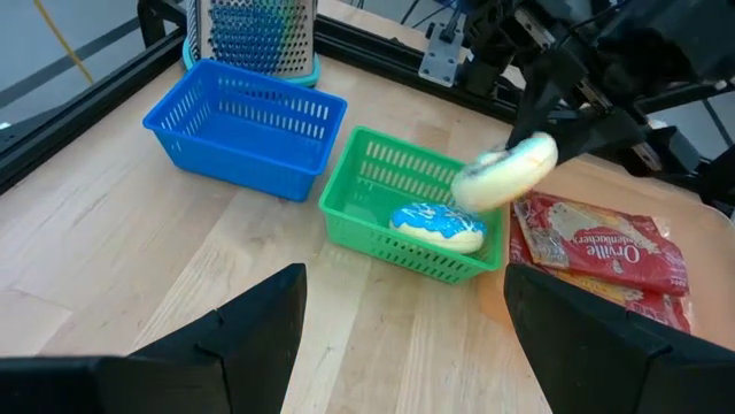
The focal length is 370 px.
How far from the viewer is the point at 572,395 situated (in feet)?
0.255

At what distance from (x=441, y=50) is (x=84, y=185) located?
0.484 meters

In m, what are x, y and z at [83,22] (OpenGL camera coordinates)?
(-1.387, 0.909, -1.777)

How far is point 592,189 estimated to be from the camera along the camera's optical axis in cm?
40.2

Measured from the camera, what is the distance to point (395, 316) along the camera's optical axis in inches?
12.13

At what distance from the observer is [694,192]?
530mm

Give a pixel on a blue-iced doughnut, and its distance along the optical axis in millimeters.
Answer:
(436, 225), 299 millimeters

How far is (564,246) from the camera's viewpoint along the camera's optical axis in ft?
1.126

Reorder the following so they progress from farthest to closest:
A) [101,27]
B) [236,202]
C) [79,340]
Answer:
[101,27]
[236,202]
[79,340]

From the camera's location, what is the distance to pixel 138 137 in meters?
0.360

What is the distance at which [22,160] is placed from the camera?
0.987 ft

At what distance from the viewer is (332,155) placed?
40.9 centimetres

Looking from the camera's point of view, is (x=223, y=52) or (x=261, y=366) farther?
(x=223, y=52)

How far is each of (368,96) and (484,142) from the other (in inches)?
6.42

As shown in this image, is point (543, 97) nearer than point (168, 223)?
Yes

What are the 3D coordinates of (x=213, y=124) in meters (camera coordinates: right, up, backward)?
(-0.165, 0.090, -0.388)

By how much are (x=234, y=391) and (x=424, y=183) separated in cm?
33.1

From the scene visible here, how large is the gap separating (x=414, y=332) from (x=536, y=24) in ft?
0.845
